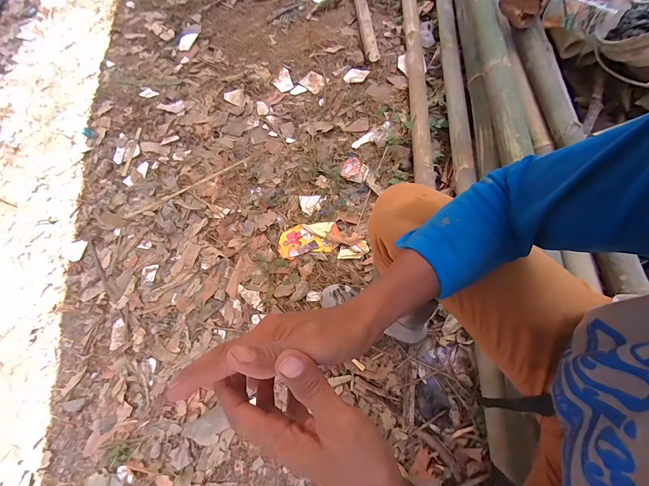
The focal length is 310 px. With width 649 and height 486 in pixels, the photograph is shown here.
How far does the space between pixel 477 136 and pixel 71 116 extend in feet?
4.486

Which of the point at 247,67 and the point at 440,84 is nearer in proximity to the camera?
the point at 440,84

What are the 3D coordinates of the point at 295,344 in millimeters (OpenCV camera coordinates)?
(-21, 73, 225)

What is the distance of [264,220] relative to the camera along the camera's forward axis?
94.7 cm

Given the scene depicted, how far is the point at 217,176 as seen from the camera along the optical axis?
3.312 ft

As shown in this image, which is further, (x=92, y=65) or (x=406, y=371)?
(x=92, y=65)

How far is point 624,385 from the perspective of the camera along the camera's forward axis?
0.865ft

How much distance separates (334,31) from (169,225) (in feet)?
3.128

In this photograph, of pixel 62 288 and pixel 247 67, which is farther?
pixel 247 67

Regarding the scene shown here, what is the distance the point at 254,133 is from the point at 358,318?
966mm

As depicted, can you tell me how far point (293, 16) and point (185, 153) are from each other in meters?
0.751

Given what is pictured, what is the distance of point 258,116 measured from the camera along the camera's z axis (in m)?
1.104

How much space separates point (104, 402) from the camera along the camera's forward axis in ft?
2.483

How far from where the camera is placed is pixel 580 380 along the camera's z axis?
0.309m

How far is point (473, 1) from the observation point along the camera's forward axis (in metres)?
0.952

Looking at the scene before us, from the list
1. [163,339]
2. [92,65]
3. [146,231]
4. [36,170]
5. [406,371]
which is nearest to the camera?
[406,371]

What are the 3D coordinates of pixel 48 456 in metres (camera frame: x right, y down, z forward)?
(-0.629, 0.485, 0.714)

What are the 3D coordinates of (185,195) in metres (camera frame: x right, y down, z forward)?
(-0.438, -0.148, 0.988)

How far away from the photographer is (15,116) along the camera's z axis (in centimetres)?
115.2

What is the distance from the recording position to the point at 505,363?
44.5cm

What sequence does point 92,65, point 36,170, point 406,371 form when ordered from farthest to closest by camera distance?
point 92,65 > point 36,170 > point 406,371

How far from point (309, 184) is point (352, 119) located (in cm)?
28.7

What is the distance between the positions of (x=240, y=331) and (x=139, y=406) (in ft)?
0.927
